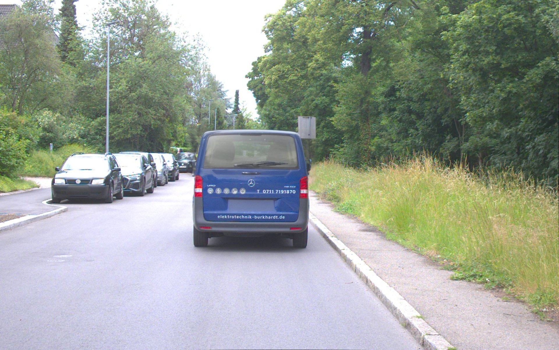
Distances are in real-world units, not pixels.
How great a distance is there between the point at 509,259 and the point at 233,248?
19.4 ft

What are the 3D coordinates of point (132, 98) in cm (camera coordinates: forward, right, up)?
(7540, -1094, 547)

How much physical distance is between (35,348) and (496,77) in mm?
26419

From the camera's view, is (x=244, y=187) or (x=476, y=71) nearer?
(x=244, y=187)

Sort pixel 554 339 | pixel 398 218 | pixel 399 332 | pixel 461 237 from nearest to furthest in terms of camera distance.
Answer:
pixel 554 339
pixel 399 332
pixel 461 237
pixel 398 218

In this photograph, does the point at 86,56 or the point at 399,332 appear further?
the point at 86,56

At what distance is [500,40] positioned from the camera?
31.0 metres

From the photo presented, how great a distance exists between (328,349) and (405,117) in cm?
5159

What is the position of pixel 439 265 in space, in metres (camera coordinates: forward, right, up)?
(13.68, 2.22, -1.27)

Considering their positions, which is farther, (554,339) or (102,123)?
(102,123)

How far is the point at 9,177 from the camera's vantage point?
106ft

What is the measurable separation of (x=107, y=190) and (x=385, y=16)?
20201mm

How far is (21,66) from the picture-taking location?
52.7m

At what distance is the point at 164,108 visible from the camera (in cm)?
7044

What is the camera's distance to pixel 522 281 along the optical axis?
10781 millimetres

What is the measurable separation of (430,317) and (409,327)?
276mm

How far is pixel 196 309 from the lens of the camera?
976 centimetres

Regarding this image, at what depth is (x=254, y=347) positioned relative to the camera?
791cm

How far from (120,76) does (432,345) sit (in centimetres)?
6413

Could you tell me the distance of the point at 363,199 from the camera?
26.1 m

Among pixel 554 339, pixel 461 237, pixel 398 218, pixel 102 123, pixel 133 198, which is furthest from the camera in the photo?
pixel 102 123

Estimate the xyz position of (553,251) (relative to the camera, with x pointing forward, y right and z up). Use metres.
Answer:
(10.74, 2.96, -0.85)

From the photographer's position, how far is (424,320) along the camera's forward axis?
28.6 ft
